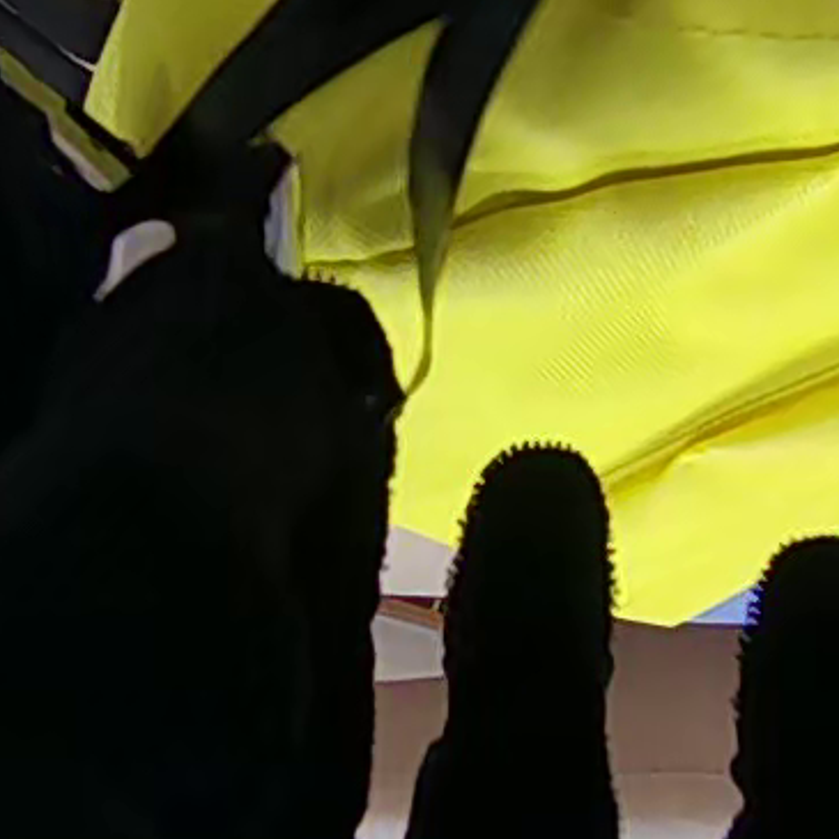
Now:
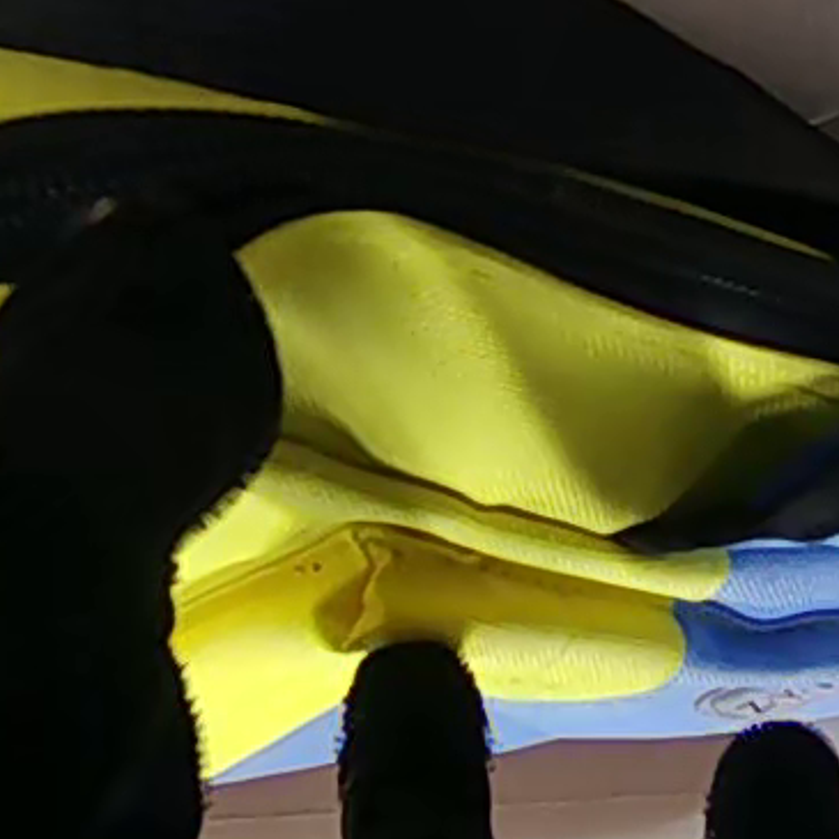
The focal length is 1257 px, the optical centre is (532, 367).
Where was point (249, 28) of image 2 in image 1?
out of view
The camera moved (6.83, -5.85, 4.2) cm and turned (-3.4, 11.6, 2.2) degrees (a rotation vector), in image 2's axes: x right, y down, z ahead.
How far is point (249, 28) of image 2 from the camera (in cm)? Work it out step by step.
In image 1: out of view, so can't triangulate
Depth by eye ≈ 12.7 cm
